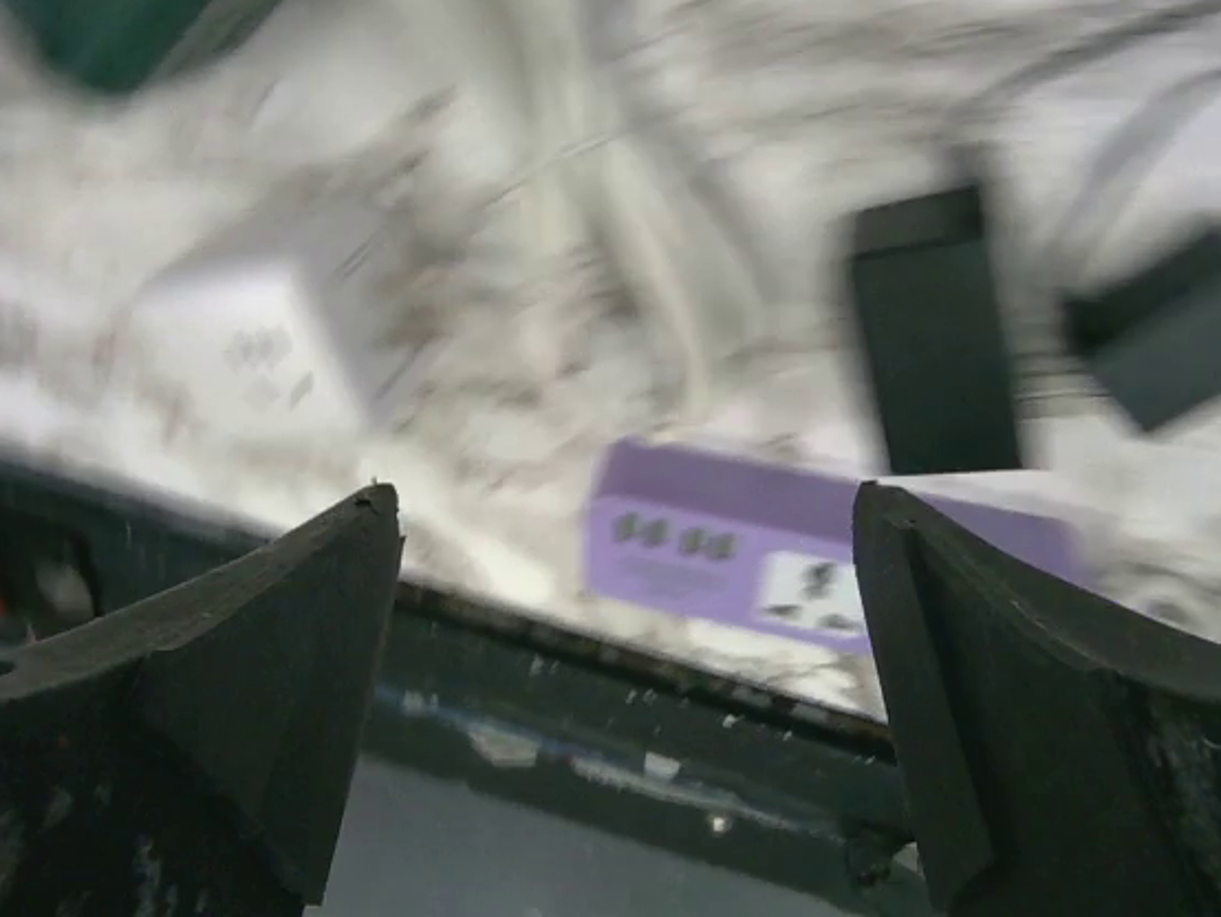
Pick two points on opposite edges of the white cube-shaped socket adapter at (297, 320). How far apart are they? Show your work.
True size ~ 6.8 cm
Edge pixels: (145, 329), (400, 314)
Apparent size = sqrt((400 - 145)**2 + (329 - 314)**2) = 255 px
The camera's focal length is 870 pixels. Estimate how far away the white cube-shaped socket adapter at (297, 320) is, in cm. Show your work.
Depth = focal length * true size / apparent size = 870 * 6.8 / 255 = 23.2 cm
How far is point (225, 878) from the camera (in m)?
0.091
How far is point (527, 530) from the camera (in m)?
0.334
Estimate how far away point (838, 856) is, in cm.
42.0
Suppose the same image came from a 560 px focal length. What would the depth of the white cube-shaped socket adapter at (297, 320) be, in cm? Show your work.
Depth = focal length * true size / apparent size = 560 * 6.8 / 255 = 14.9 cm
